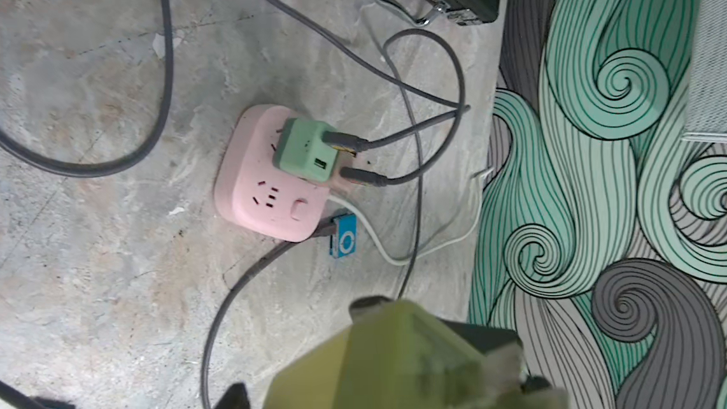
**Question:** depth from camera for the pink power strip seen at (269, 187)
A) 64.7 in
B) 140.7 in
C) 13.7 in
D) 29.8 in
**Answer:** C)

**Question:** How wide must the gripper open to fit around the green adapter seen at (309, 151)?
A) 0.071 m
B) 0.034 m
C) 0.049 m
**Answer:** C)

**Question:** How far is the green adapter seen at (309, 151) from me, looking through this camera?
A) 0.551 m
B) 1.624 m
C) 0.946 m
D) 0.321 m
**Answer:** D)

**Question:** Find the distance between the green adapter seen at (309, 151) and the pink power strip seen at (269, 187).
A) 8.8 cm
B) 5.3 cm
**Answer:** B)

